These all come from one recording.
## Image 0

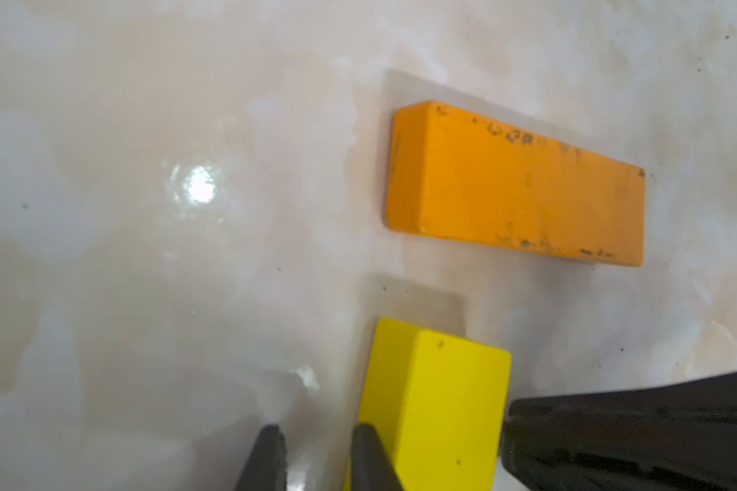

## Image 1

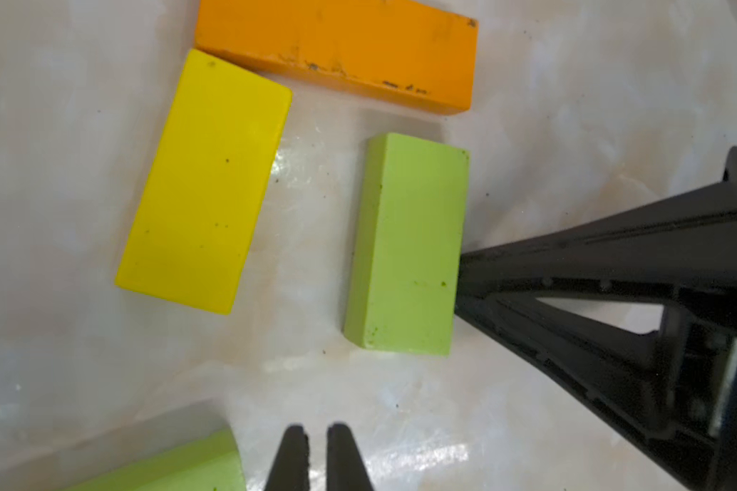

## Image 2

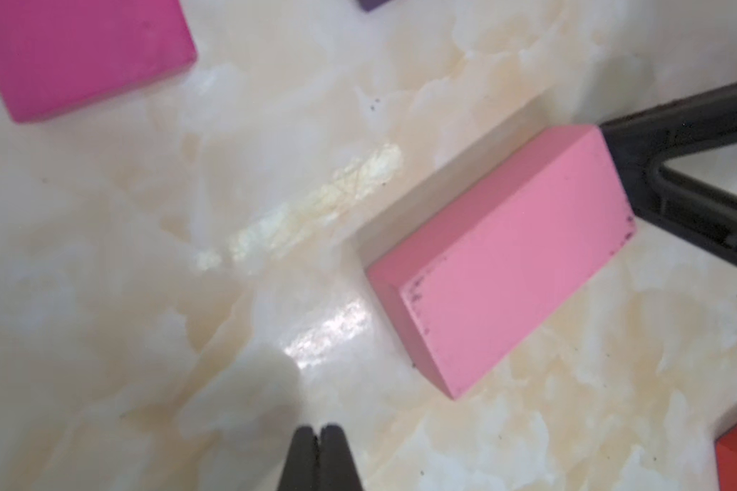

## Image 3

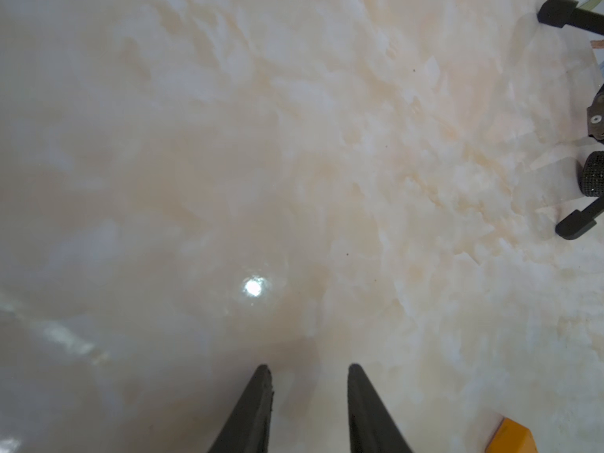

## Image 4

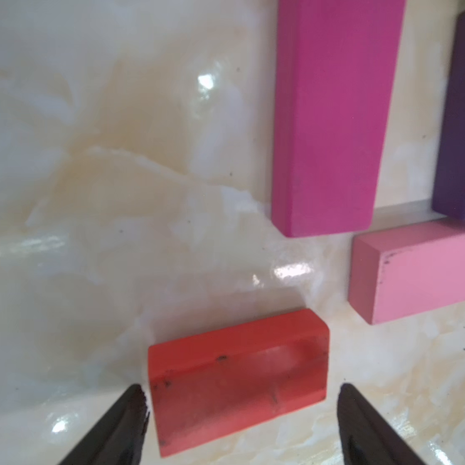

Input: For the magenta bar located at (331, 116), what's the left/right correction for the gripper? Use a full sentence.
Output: With respect to the gripper tips, the lateral displacement of the magenta bar located at (331, 116) is 0.022 metres to the right.
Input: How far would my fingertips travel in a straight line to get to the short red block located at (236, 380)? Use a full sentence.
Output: The Euclidean distance from the gripper fingertips to the short red block located at (236, 380) is 0.010 metres.
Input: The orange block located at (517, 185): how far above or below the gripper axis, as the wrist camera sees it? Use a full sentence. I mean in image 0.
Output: Measured in the wrist cam image, the orange block located at (517, 185)'s vertical distance from the end effector's aim line is 0.035 metres up.
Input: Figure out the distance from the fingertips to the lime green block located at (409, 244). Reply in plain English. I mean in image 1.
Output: Straight-line range from the fingertips to the lime green block located at (409, 244): 0.063 metres.
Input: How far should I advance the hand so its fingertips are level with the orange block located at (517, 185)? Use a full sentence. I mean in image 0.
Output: Along the tool axis, the orange block located at (517, 185) sits beyond the tool tip by 0.041 metres.
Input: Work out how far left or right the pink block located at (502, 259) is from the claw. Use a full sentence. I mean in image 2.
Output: I need to move sideways to line up with the pink block located at (502, 259), and the move is 0.037 metres to the right.
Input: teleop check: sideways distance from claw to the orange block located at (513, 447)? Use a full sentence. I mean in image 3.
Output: The left/right gap between the gripper fingers and the orange block located at (513, 447) measures 0.119 metres to the right.
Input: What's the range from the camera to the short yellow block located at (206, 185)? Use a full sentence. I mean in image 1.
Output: Relative to the camera, the short yellow block located at (206, 185) sits at a depth of 0.125 metres.
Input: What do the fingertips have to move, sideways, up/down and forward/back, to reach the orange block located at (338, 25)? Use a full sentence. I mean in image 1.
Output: Reaching the orange block located at (338, 25) means the fingers travel 0.005 metres to the right, 0.064 metres up and 0.081 metres forward.
